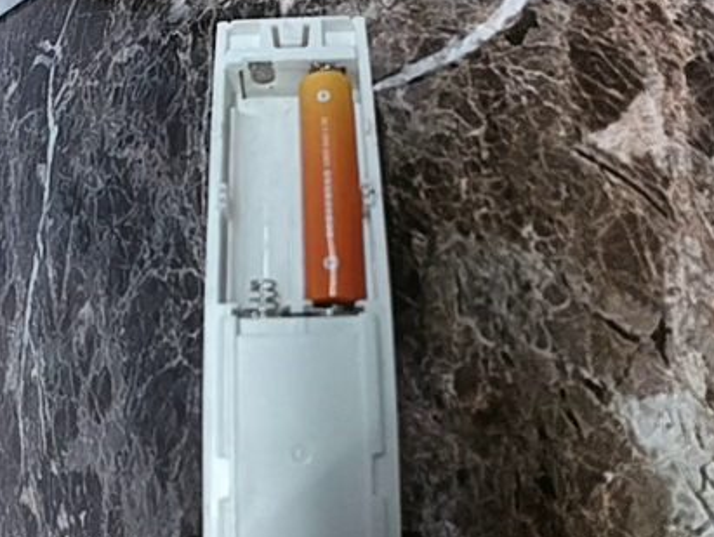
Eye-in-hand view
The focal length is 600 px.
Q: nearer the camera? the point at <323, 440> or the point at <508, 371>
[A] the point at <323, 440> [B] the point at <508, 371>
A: [A]
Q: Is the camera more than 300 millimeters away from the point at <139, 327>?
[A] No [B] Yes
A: [A]
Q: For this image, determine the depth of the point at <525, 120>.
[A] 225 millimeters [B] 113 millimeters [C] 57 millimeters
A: [B]
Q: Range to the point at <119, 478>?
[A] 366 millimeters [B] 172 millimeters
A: [B]
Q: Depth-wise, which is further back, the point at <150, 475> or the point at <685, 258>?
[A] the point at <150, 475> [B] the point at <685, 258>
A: [A]
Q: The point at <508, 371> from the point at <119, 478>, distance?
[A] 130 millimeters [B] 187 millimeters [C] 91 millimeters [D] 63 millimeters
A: [A]
